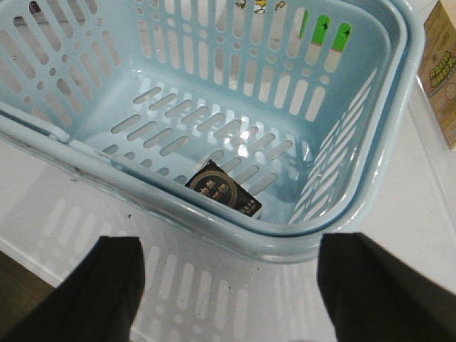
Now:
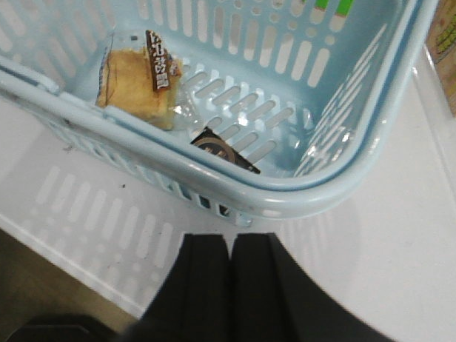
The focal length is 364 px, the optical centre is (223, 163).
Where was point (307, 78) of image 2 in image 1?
[305, 112]
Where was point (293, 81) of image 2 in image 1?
[291, 115]
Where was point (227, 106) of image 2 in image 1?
[228, 140]
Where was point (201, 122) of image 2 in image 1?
[204, 155]
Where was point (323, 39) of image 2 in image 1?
[318, 78]
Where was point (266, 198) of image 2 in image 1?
[266, 244]
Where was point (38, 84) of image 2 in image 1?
[49, 134]
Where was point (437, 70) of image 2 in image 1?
[431, 103]
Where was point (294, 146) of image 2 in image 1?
[295, 179]
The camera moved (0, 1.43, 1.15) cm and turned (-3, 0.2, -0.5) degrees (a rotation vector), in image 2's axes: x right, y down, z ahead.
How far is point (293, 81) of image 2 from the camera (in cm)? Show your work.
Same point in image 1: (291, 115)
Lens distortion: small
Without the rotation = (291, 115) rotated by (3, -0.2, 0.5) degrees = (291, 96)
Shift in y = 96 - 81 = 15 px
Pixels from centre = 96 - 163 = -67 px
Depth = (focal length · move down - pixels from centre · move ahead) / shift = (364 · 1.43 - (-67) · 1.15) / 15 = (520.52 - (-77.05)) / 15 = 597.57 / 15 = 39.8 cm
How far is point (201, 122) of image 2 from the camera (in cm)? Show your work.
Same point in image 1: (204, 155)
Lens distortion: small
Without the rotation = (204, 155) rotated by (3, -0.2, 0.5) degrees = (203, 136)
Shift in y = 136 - 122 = 14 px
Pixels from centre = 136 - 163 = -27 px
Depth = (focal length · move down - pixels from centre · move ahead) / shift = (364 · 1.43 - (-27) · 1.15) / 14 = (520.52 - (-31.05)) / 14 = 551.57 / 14 = 39.4 cm
